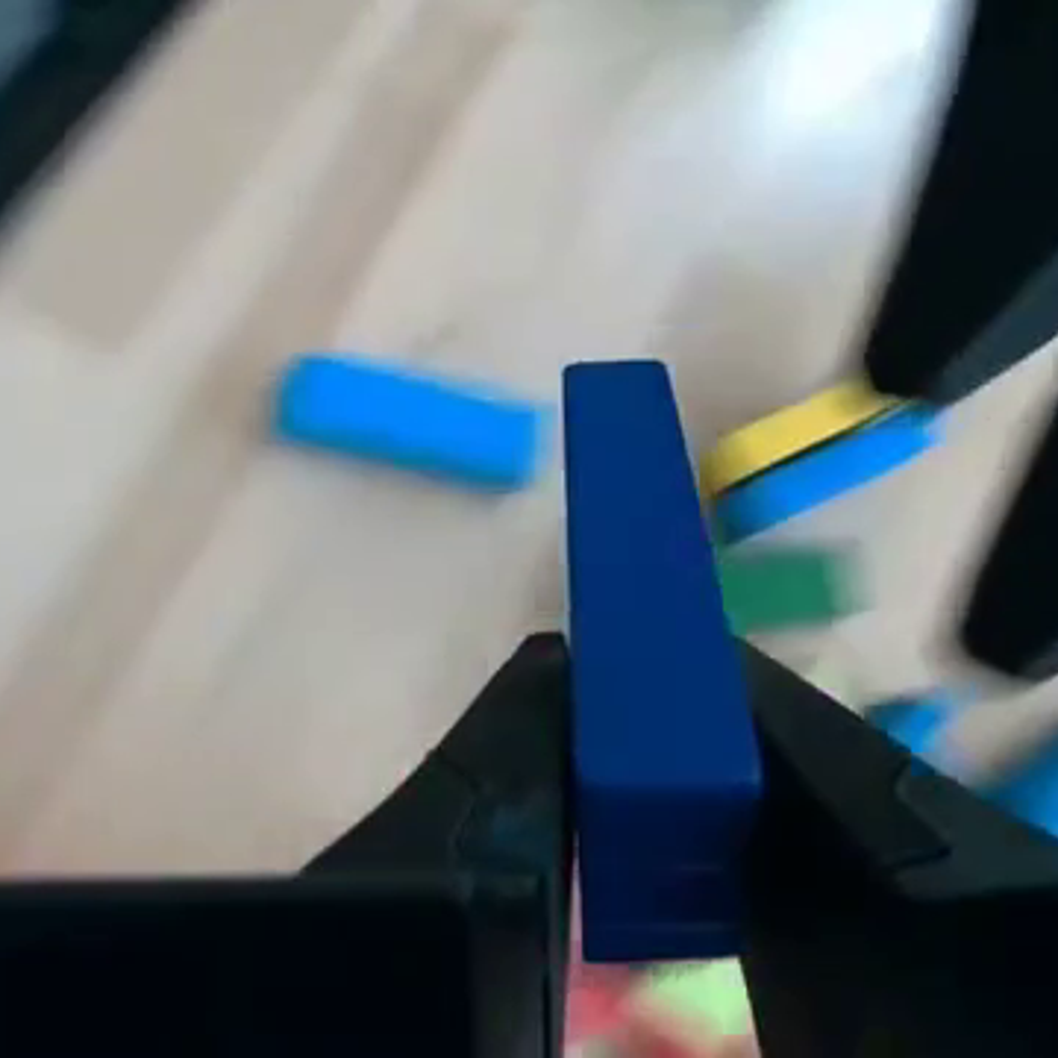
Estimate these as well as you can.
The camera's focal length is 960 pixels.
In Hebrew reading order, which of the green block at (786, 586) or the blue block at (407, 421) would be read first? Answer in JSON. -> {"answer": "the green block"}
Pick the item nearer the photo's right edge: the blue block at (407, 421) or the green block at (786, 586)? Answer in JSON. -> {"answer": "the green block"}
